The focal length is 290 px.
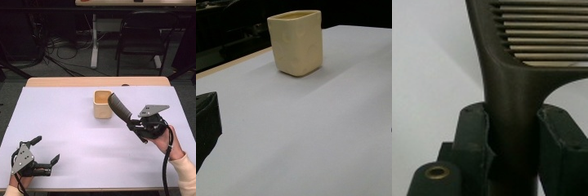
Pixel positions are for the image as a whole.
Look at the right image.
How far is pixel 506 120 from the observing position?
0.08 meters

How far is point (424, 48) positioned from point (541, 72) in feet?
0.76

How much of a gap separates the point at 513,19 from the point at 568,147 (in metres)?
0.04

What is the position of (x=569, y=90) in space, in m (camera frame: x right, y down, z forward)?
(0.076, -0.007, 0.276)

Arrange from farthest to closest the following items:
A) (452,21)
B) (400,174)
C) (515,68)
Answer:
(452,21), (400,174), (515,68)

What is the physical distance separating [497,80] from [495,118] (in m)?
0.01

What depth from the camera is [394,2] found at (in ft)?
1.09

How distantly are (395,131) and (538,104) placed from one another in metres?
0.19

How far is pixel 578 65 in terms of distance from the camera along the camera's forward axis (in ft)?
0.28

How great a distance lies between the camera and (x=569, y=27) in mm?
85

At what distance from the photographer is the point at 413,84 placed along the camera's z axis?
0.889ft

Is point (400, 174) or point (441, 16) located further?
point (441, 16)

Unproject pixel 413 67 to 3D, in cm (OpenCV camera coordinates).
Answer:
(-7.4, -3.0, 28.2)

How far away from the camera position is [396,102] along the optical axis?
0.851ft

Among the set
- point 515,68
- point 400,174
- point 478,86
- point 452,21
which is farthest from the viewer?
point 452,21

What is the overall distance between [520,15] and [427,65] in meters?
0.21

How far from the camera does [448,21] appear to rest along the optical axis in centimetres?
31.8

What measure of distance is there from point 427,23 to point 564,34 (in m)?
0.26

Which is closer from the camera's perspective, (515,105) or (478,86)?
(515,105)

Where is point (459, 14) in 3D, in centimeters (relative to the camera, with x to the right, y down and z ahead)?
(-3.4, -9.3, 32.7)

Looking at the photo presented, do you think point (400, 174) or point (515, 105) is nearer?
point (515, 105)

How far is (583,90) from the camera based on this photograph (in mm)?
277

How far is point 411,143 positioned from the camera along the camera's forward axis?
0.781ft
